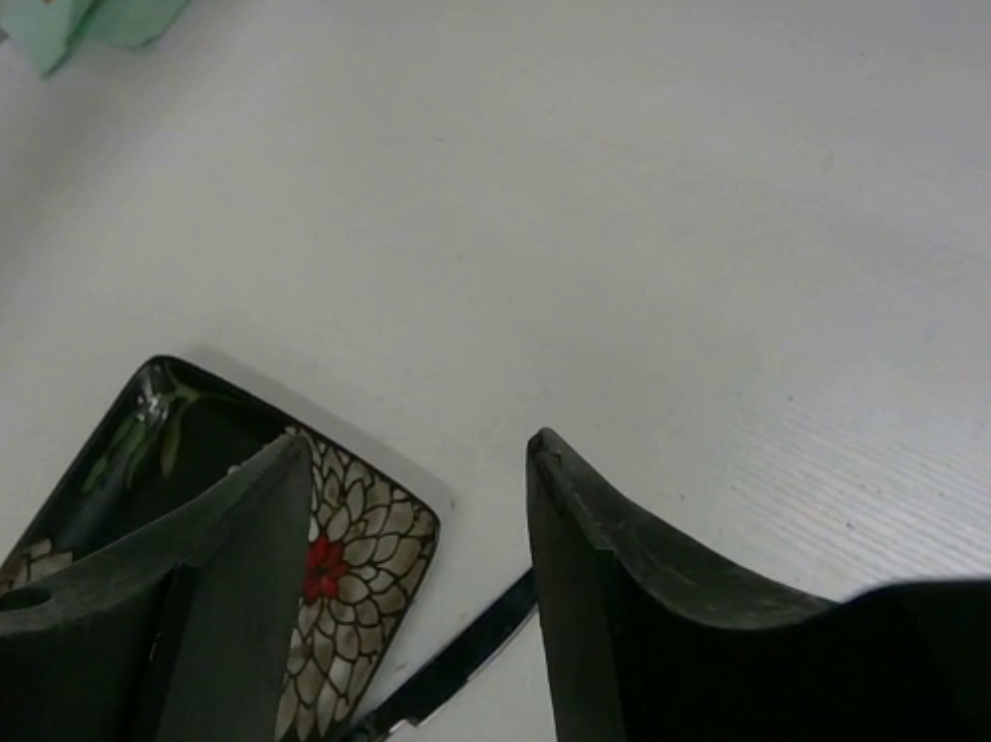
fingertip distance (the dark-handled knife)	20.8 cm
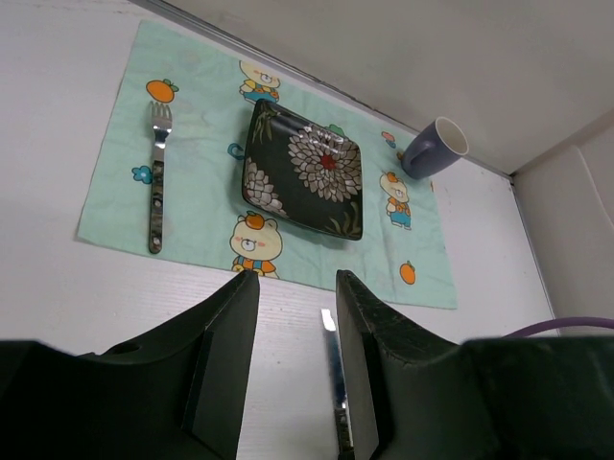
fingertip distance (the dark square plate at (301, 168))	42.9 cm
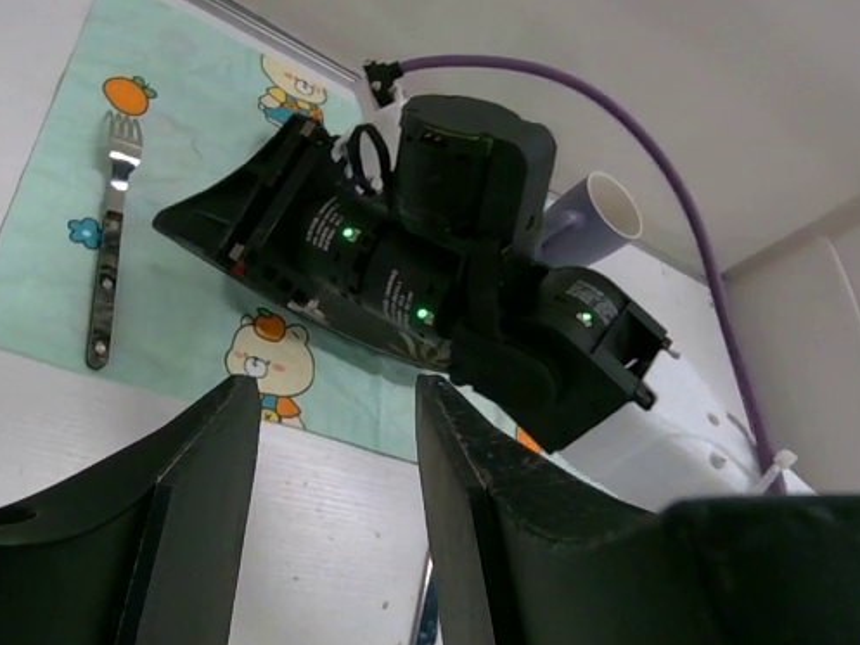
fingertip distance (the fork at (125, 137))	41.2 cm
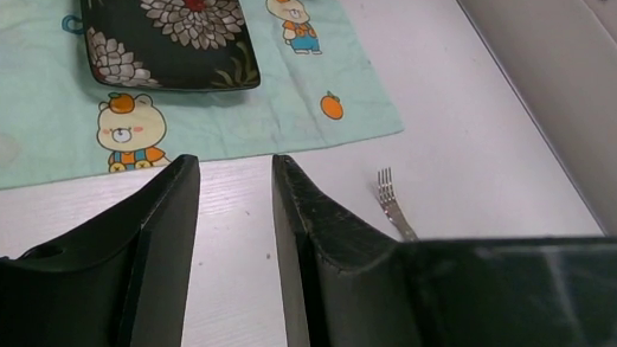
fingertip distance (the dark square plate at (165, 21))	42.5 cm
